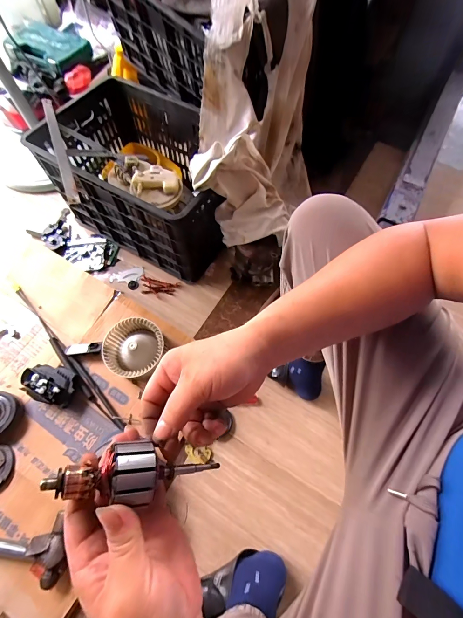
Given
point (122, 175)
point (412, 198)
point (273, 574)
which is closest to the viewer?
point (273, 574)

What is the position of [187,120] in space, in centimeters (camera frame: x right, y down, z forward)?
(-12.1, -51.3, 81.1)

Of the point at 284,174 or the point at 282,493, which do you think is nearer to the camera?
the point at 282,493

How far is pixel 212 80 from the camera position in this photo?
683 mm

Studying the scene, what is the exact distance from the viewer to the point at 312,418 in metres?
0.729

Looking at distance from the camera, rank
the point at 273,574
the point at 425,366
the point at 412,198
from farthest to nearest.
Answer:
the point at 412,198, the point at 273,574, the point at 425,366

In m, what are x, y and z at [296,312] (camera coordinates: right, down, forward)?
(0.061, 0.003, 0.280)

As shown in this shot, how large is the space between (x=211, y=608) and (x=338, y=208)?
2.277 feet

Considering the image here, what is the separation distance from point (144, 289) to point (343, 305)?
0.683 meters

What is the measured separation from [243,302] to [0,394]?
642 mm

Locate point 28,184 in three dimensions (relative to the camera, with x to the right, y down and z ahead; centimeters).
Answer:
(-72.0, -44.2, 105.9)

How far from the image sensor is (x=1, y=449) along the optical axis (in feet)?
2.249

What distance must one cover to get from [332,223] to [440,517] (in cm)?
34.4

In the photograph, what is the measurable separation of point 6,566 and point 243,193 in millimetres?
937

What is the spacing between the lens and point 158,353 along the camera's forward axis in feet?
2.372

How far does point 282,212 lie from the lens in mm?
720

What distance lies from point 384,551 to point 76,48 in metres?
1.557

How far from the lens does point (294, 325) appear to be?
0.919ft

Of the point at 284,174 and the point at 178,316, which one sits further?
the point at 284,174

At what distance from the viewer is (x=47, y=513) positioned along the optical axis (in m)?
0.638

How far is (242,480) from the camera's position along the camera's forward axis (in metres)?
0.672

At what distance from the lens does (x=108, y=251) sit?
0.915 meters

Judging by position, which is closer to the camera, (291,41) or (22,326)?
(291,41)
